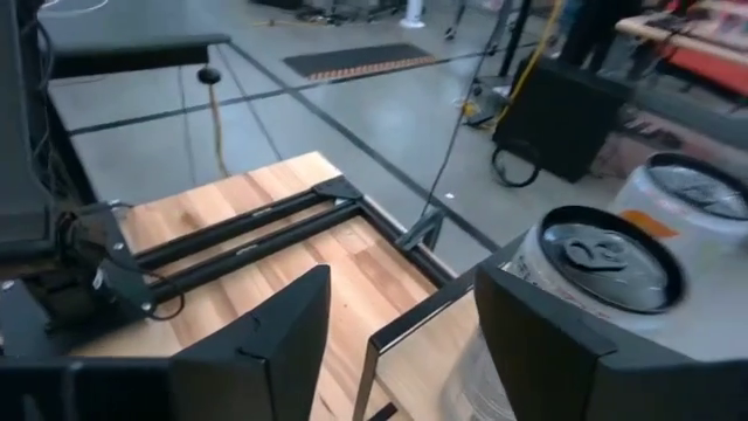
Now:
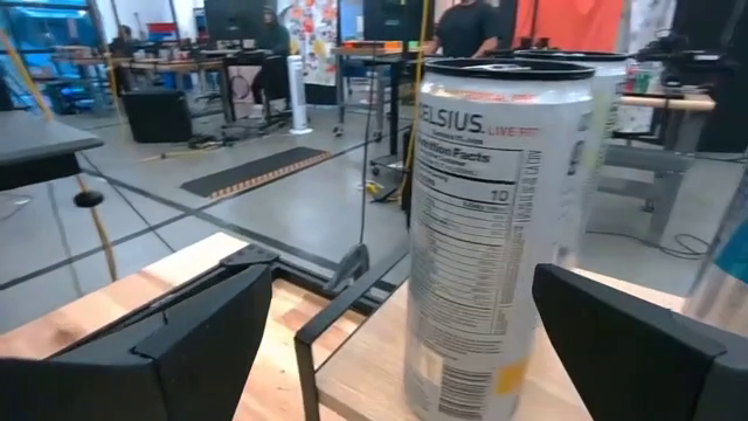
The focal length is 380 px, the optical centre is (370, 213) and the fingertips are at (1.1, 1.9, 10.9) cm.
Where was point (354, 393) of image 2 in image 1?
[400, 385]
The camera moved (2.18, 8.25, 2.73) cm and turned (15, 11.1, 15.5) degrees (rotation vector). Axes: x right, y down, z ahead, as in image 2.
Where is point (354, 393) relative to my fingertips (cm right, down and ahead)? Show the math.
Same point in image 1: (400, 385)
Lens distortion: small
Without the rotation = (400, 385) rotated by (-15, -11.1, -15.5) degrees = (393, 514)
Parallax in y = 514 − 393 = 121 px
Pixels from centre = 514 − 213 = 301 px
Depth = (focal length × move down − pixels from centre × move ahead) / parallax = (380 × 8.25 − 301 × 2.73) / 121 = (3135 − 821.73) / 121 = 2313.27 / 121 = 19.1 cm
Right of the camera = (x − centre x) × depth / focal length = (354 − 370) × 19.1 / 380 = -0.8 cm
Down from the camera = (y − centre y) × depth / focal length = (393 − 213) × 19.1 / 380 = 9.0 cm
Offset = (right, down, depth) − fingertips = (-0.8, 9.0, 19.1) − (1.1, 1.9, 10.9) = (-1.9, 7.1, 8.2) cm
Would the fingertips close on that exact spot? no
